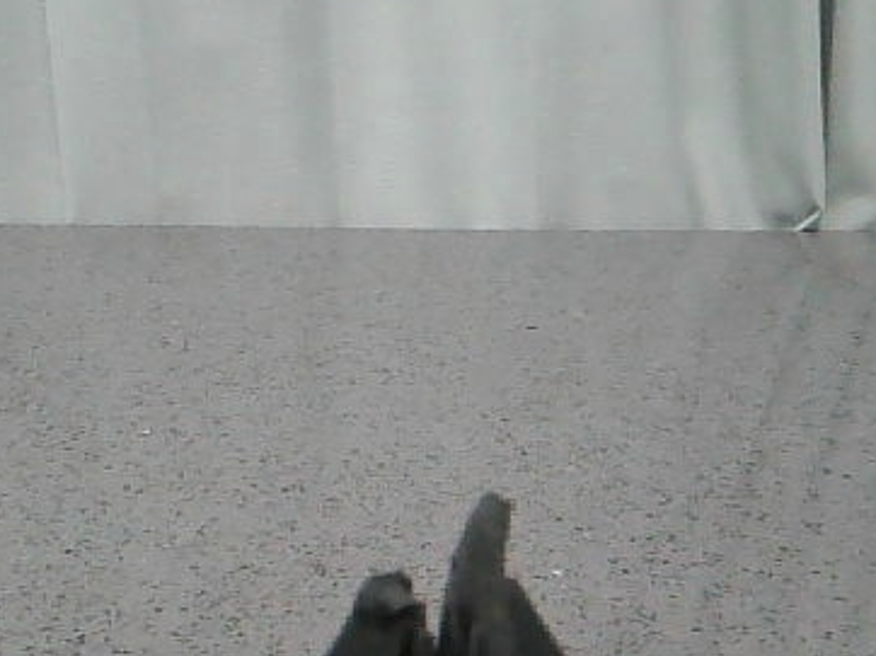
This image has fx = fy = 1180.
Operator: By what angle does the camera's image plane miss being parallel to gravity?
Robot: 22 deg.
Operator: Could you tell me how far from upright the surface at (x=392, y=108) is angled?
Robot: 2 deg.
